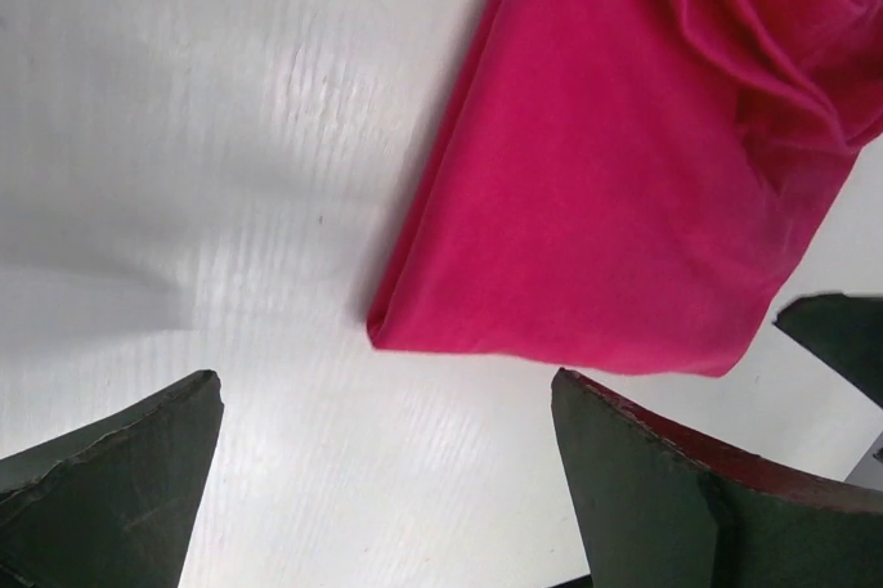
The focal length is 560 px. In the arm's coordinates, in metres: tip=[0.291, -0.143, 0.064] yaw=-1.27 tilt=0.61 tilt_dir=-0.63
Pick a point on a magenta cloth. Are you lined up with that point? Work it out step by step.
Magenta cloth: at (658, 125)
Going straight down, the gripper lands at: (318, 302)
Gap right in the image ≈ 0.127 m
Gap up in the image ≈ 0.049 m
Image right, in the arm's axes = (cos(yaw), sin(yaw)) = (cos(-1.27), sin(-1.27)) = (0.296, -0.955)
Image up, in the arm's axes = (-sin(yaw), cos(yaw)) = (0.955, 0.296)
Move = gap right × image right + gap up × image up = 0.127 × (0.296, -0.955) + 0.049 × (0.955, 0.296) = (0.084, -0.107) m
Goal = tip + move = (0.291, -0.143) + (0.084, -0.107) = (0.375, -0.250) m
Distance to move = √(0.084² + (-0.107)²) = 0.136 m
Lined up (within 0.02 m)? 0.136 ≥ 0.02, so no
